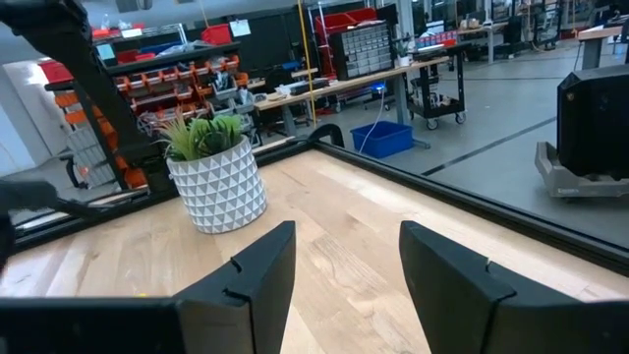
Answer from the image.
| the potted plant @ (x=210, y=162) length estimate (meters) | 0.178 |
| the potted plant @ (x=210, y=162) breadth (meters) | 0.121 |
| distance from camera to the potted plant @ (x=210, y=162) (meters) | 0.452 |
